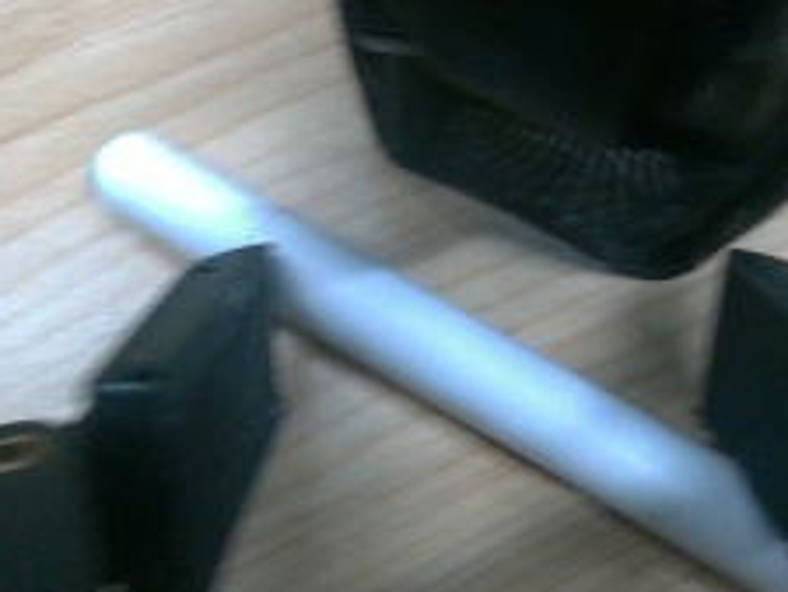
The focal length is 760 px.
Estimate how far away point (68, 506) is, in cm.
5.7
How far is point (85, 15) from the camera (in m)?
0.133
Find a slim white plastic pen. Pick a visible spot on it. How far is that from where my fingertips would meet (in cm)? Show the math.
Where the fingertips would meet: at (488, 331), depth ≈ 11.4 cm
Slim white plastic pen: at (590, 439), depth ≈ 9.8 cm
Forward = object depth − fingertip depth = 9.8 − 11.4 = -1.6 cm
Right of the fingertips ≈ 1.2 cm
Down from the fingertips ≈ 1.3 cm
Straight-line distance = √(forward² + right² + down²) = √((-1.6)² + 1.2² + 1.3²) = 2.4 cm
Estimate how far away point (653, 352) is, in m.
0.109
